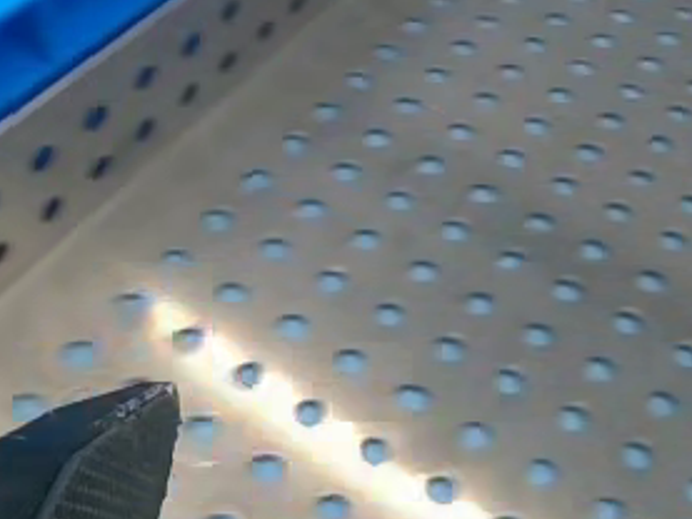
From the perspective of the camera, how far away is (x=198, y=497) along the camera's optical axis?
0.20 meters

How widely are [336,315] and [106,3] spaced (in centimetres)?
8.7

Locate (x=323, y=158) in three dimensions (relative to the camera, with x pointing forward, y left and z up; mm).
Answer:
(266, 6, 27)

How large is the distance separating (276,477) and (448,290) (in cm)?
6.7

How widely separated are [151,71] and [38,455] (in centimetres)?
17.1

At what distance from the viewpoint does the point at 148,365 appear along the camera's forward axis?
0.22 m

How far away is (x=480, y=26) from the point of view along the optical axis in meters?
0.31

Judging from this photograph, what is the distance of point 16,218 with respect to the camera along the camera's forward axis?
21.7 centimetres

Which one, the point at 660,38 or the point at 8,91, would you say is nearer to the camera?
the point at 8,91

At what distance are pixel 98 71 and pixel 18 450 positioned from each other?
0.15 metres

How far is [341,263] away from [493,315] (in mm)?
40

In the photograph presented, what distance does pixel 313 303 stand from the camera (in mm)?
237

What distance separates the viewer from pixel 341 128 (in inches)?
10.78

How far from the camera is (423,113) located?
282 mm

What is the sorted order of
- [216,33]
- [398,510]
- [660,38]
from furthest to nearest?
[660,38]
[216,33]
[398,510]

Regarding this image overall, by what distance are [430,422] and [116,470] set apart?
141 mm

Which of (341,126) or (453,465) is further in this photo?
(341,126)

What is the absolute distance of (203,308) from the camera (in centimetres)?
23.2

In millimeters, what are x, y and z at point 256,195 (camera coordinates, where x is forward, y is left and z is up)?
(254, 23, 16)

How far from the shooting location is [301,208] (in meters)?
0.26

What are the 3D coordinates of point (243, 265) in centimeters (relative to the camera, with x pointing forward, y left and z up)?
(24.1, 2.4, -0.2)

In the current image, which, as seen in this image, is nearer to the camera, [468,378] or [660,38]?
[468,378]

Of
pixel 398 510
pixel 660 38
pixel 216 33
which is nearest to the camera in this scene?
pixel 398 510
